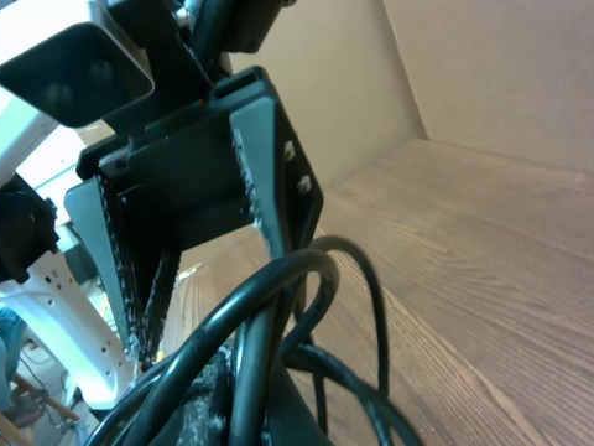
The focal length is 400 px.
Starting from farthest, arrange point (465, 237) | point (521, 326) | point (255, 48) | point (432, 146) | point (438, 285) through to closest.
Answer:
point (432, 146)
point (465, 237)
point (438, 285)
point (521, 326)
point (255, 48)

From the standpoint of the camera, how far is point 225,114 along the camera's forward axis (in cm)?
16.9

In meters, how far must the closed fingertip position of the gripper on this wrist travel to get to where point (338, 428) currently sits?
0.460

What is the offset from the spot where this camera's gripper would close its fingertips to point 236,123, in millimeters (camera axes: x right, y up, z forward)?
(-14, 75, 67)

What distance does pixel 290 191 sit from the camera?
0.176 m

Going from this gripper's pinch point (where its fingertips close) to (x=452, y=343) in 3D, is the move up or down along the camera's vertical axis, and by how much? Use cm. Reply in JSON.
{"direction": "down", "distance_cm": 11.9}

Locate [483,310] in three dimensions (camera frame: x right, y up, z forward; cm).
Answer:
(24.4, -11.5, 55.8)

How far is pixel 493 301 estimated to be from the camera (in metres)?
0.563

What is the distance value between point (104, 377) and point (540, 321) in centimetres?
51.4

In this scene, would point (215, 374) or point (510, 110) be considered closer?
point (215, 374)

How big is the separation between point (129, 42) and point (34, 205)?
0.325m

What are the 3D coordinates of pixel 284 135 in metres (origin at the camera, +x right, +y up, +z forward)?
(-0.005, 0.035, 0.159)

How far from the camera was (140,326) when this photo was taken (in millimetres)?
148

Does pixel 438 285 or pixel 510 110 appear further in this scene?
pixel 510 110

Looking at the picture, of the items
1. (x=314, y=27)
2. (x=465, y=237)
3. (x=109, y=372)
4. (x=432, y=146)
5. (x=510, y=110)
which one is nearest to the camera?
(x=109, y=372)

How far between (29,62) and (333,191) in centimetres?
98.0

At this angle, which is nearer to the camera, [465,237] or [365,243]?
[465,237]

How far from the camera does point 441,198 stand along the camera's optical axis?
0.829m

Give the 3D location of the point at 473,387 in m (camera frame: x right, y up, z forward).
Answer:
(0.197, -0.185, 0.474)

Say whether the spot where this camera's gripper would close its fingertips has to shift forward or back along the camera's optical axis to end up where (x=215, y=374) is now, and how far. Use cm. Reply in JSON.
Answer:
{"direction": "back", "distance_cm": 2.1}

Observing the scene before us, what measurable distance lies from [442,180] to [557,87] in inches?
10.70

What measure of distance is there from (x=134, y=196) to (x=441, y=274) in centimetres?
55.8

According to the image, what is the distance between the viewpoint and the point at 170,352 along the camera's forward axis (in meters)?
0.781

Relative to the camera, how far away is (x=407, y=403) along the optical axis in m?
0.488

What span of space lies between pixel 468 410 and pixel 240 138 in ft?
1.408

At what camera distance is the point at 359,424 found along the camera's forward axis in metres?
0.490

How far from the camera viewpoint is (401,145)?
3.740 ft
